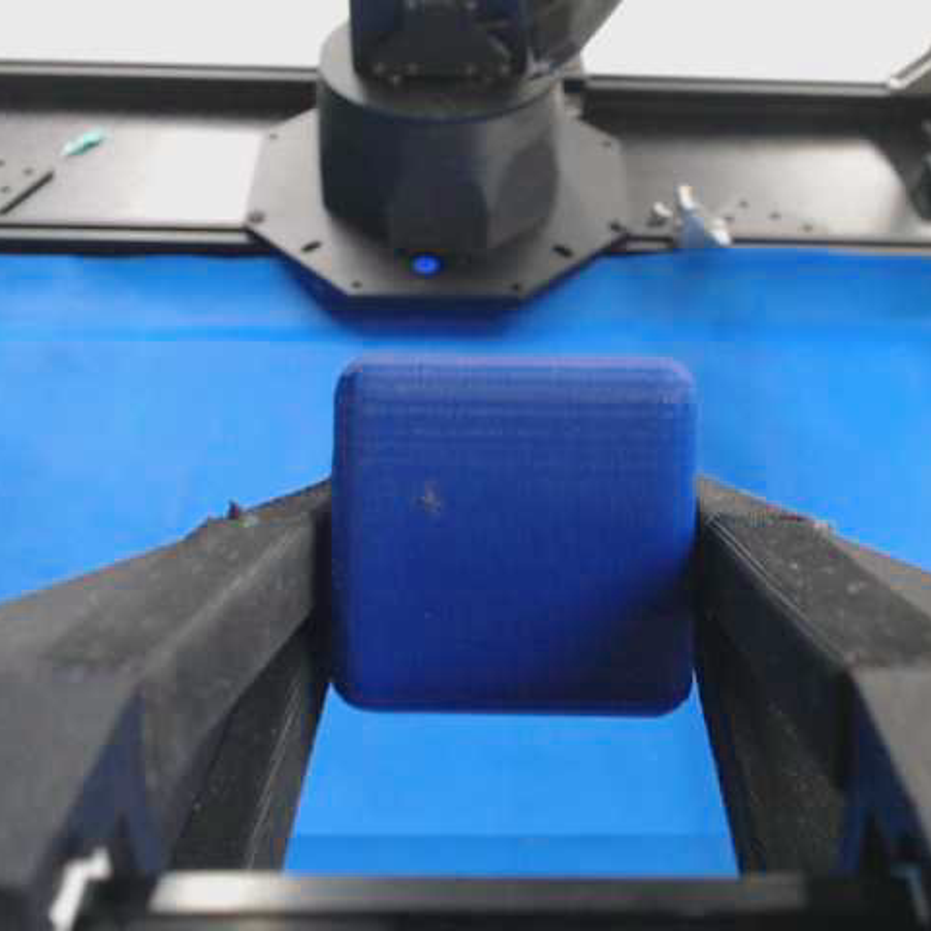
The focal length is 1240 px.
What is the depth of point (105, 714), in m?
0.09
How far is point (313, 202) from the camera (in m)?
0.64
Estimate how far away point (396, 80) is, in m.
0.59
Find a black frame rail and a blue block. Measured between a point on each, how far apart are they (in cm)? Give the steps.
Black frame rail: pixel (111, 237), depth ≈ 63.0 cm
Blue block: pixel (514, 532), depth ≈ 14.3 cm
Difference across the image ≈ 23.3 cm
Depth difference = 63.0 − 14.3 = 48.7 cm
Distance = √(difference across the image² + depth difference²) = √(23.3² + 48.7²) = 54.0 cm
